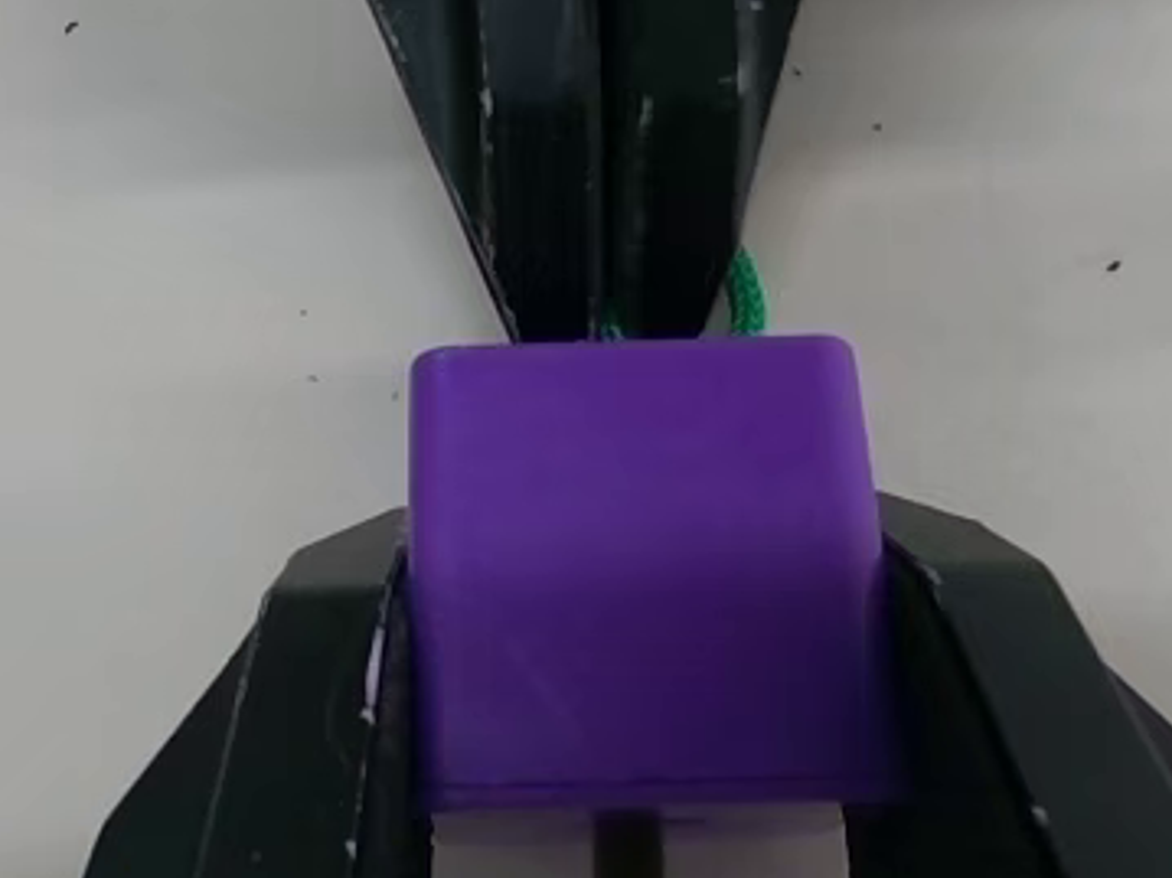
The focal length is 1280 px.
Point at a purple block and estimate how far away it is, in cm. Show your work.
Location: (644, 572)
Opposite edges: (413, 583), (879, 566)
Size in pixels = √((879 - 413)² + (583 - 566)²) = 466 px
True size ≈ 2.9 cm
Distance from the camera = focal length · true size / size in pixels = 1280 · 2.9 / 466 = 8.0 cm
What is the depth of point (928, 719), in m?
0.071
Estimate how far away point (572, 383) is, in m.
0.084
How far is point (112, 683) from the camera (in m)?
0.099
